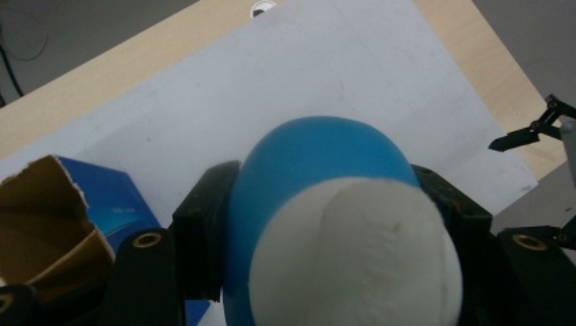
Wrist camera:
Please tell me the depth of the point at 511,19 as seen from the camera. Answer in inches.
~48.3 in.
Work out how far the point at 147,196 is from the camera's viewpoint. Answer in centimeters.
~46.1 cm.
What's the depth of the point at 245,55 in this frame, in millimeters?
~497 mm.
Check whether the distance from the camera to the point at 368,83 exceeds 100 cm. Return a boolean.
False
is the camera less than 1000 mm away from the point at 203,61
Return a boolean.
True
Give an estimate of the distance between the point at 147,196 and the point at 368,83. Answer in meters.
~0.409 m.
